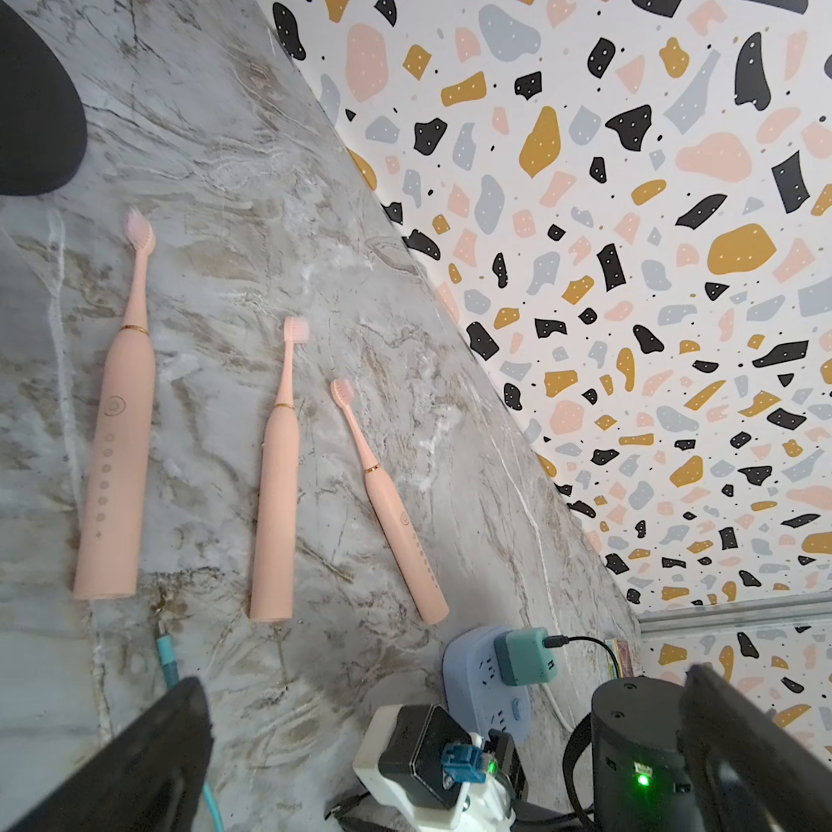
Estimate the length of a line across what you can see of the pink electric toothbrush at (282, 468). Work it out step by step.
Actual size ≈ 20.5 cm
Edges: (270, 621), (294, 317)
Apparent size = sqrt((294 - 270)^2 + (621 - 317)^2) = 305 px
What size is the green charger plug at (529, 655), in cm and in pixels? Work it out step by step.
Actual size ≈ 5.1 cm
Edges: (498, 662), (552, 651)
Apparent size = sqrt((552 - 498)^2 + (662 - 651)^2) = 55 px
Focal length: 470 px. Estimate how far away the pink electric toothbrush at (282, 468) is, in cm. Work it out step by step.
Distance from the camera = focal length * actual size / apparent size = 470 * 20.5 / 305 = 31.6 cm
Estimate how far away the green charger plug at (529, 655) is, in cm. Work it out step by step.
Distance from the camera = focal length * actual size / apparent size = 470 * 5.1 / 55 = 43.6 cm
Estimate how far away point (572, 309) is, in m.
0.621
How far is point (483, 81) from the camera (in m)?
0.493
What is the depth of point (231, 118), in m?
0.396
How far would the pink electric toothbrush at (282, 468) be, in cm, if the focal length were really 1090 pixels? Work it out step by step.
Distance from the camera = focal length * actual size / apparent size = 1090 * 20.5 / 305 = 73.3 cm
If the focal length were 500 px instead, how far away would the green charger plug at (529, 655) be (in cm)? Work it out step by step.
Distance from the camera = focal length * actual size / apparent size = 500 * 5.1 / 55 = 46.4 cm
